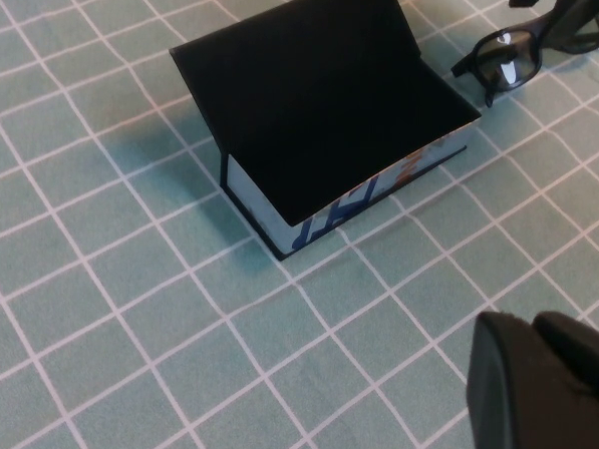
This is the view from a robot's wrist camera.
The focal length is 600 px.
(1) Camera distance of point (160, 288) (mm)? Leave out the unit.
Solution: 337
(2) Determine whether the case at (326, 112) is positioned at a distance of less than 180 millimetres from the camera. Yes or no?
Solution: No
(3) What depth does the camera see point (155, 310) at (mm)? Leave out the unit.
Solution: 330
(4) Calculate the distance from point (160, 288) to the case at (326, 112). I need it in mm. Leave out the unit.
Solution: 144
(5) What's the as-the-crow-flies distance from point (199, 46) to point (6, 291) (mm)? Leave out the unit.
Solution: 169
(6) How far is point (543, 297) from me, looking through this camera (mm)? Leave out the unit.
Solution: 363
(7) Point (268, 376) to point (46, 353), how far (mm)? Leave out the unit.
Solution: 115
